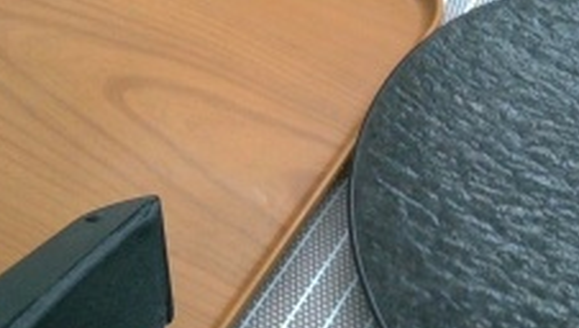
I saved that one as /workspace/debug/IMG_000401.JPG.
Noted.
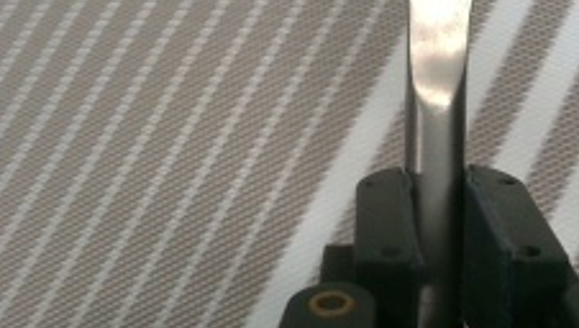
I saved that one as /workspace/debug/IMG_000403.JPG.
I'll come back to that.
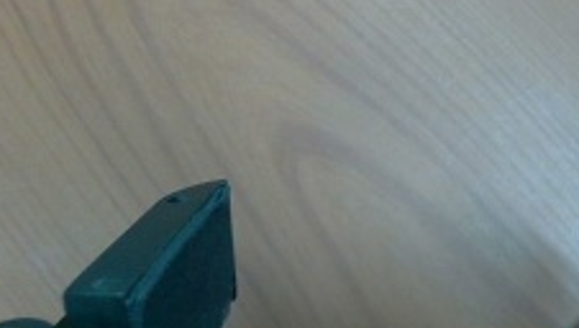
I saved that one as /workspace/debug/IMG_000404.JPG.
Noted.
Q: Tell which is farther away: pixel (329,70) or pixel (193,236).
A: pixel (329,70)
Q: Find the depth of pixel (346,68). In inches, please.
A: 6
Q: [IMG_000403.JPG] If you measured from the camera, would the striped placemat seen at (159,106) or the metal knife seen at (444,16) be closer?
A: metal knife
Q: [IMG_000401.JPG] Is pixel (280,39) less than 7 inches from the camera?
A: no
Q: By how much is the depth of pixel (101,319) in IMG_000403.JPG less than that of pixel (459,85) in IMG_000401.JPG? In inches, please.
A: 1
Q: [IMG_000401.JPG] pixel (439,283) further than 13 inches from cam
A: no
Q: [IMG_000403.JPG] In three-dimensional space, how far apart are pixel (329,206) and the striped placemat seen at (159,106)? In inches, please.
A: 3
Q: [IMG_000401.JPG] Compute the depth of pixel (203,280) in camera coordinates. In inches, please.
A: 8
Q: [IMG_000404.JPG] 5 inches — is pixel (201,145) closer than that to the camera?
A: no
